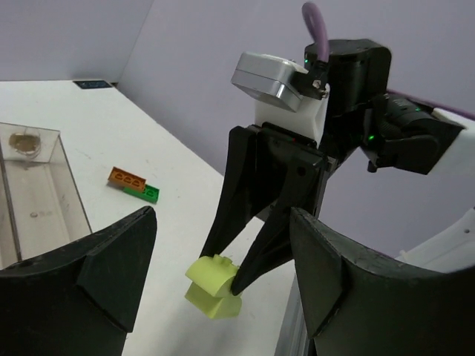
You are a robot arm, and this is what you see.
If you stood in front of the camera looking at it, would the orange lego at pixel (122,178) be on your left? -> no
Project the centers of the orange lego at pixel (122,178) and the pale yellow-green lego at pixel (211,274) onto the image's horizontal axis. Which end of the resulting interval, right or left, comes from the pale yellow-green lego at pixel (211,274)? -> right
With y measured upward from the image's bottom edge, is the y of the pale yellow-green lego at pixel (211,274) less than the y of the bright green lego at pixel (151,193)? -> yes
